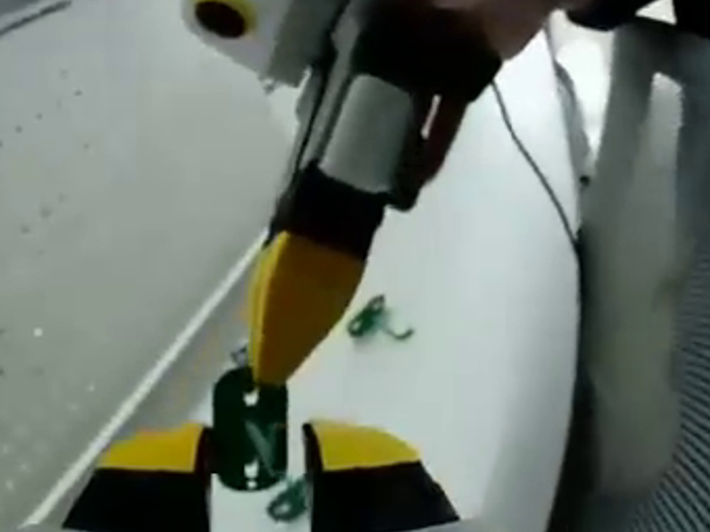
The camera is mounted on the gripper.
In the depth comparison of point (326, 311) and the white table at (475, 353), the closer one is point (326, 311).
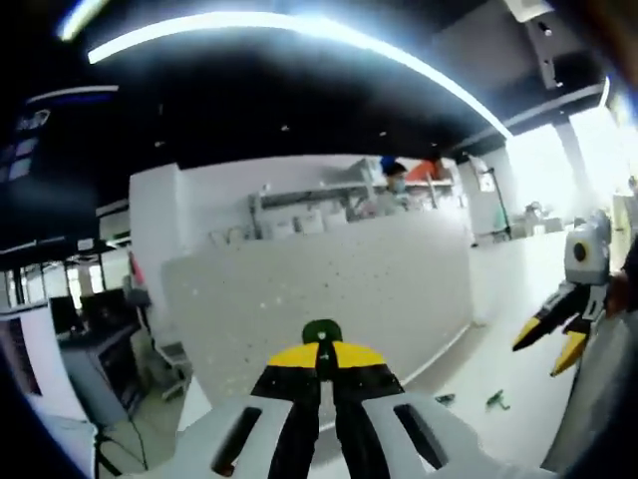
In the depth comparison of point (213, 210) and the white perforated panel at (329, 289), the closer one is the white perforated panel at (329, 289).
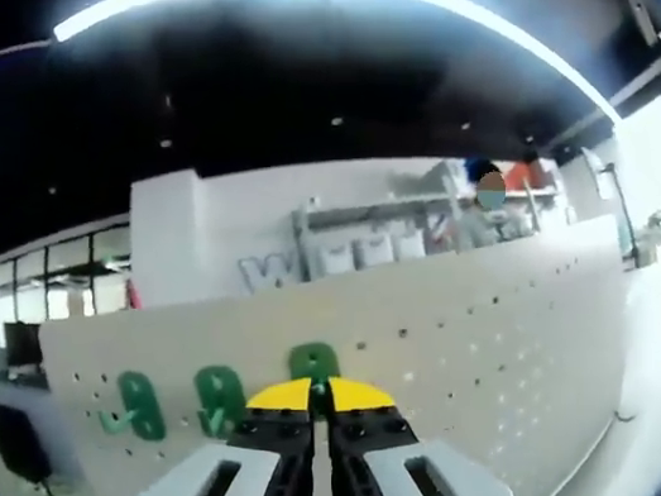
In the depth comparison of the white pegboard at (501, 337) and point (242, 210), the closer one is the white pegboard at (501, 337).
